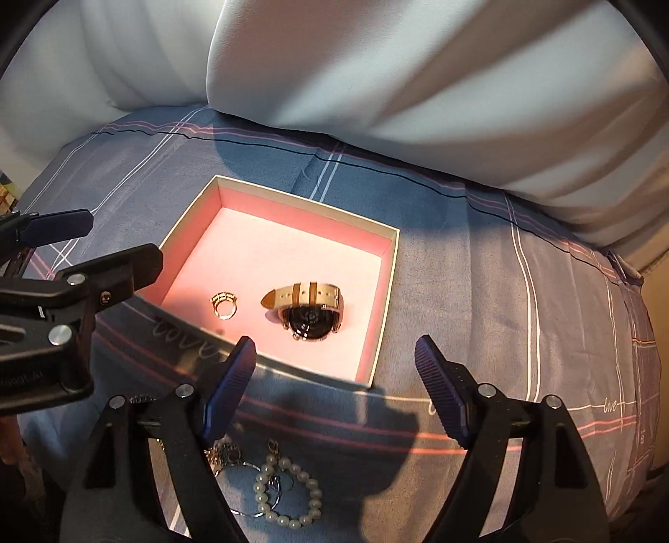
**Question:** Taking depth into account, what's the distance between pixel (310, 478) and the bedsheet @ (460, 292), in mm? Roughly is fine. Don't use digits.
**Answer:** two hundred forty millimetres

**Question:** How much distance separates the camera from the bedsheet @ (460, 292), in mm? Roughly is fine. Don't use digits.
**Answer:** two hundred sixty-two millimetres

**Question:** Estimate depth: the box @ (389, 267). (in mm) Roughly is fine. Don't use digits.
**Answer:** two hundred twenty-eight millimetres

